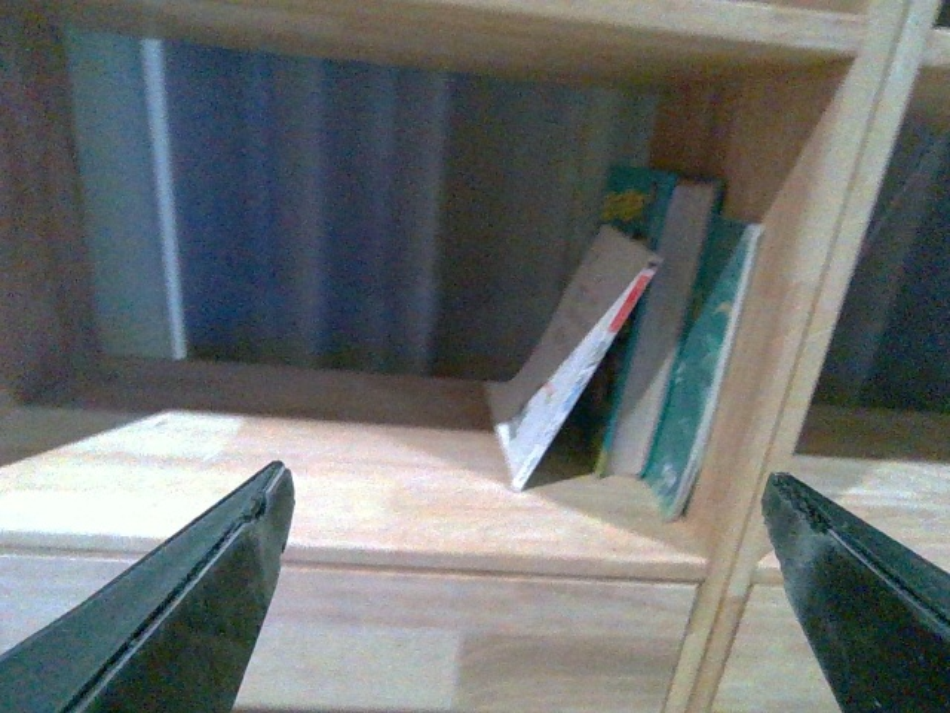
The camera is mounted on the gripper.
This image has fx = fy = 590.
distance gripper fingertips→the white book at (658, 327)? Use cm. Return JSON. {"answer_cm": 38.0}
